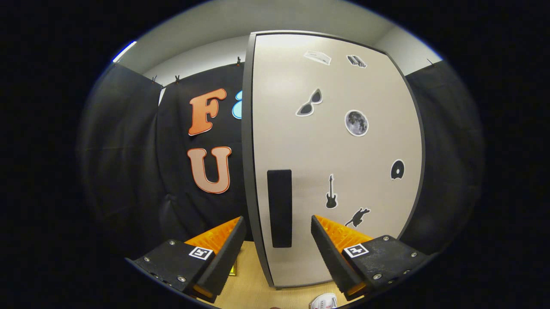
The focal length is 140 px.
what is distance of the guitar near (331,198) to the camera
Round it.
20 centimeters
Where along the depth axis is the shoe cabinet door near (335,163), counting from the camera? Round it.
19 centimeters
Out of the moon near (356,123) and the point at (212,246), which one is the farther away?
The moon near (356,123)
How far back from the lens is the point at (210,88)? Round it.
77 centimeters
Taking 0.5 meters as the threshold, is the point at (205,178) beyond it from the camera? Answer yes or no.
Yes
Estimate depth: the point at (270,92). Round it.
19 centimeters
